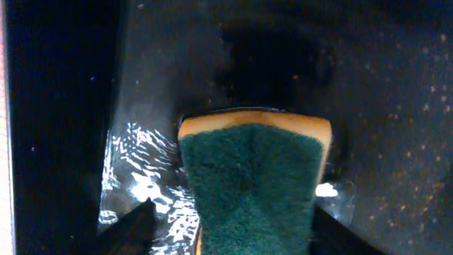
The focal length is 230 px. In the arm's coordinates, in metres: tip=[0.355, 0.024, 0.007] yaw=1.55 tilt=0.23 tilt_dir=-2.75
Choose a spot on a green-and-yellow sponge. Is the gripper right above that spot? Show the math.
Green-and-yellow sponge: pixel (255, 170)
Where the gripper would land: (225, 209)
Offset right in the image: about 0.010 m
Offset up in the image: about 0.024 m
Image right, in the arm's axes = (cos(yaw), sin(yaw)) = (cos(1.55), sin(1.55)) = (0.021, 1.000)
Image up, in the arm's axes = (-sin(yaw), cos(yaw)) = (-1.000, 0.021)
Move = offset right * image right + offset up * image up = 0.010 * (0.021, 1.000) + 0.024 * (-1.000, 0.021) = (-0.024, 0.011) m
Target = tip + move = (0.355, 0.024) + (-0.024, 0.011) = (0.331, 0.035) m
Length of the move = sqrt((-0.024)^2 + 0.011^2) = 0.026 m
Lined up (within 0.02 m)? 0.026 >= 0.02, so no
